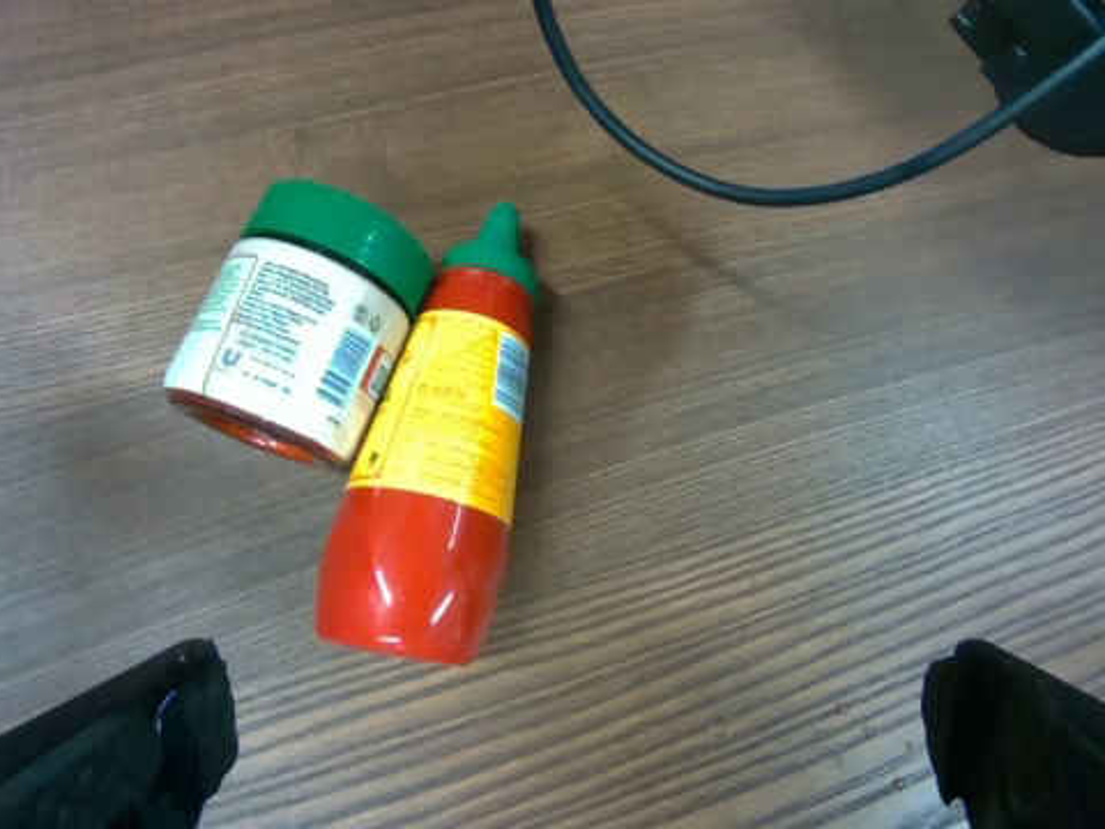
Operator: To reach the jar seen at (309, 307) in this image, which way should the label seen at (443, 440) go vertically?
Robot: Up.
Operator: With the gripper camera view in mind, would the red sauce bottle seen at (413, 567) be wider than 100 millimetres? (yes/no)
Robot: No.
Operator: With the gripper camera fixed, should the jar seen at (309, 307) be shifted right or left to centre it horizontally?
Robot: Right.
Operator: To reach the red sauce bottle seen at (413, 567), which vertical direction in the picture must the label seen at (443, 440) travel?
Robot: Down.
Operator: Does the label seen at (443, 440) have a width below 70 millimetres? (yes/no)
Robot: Yes.
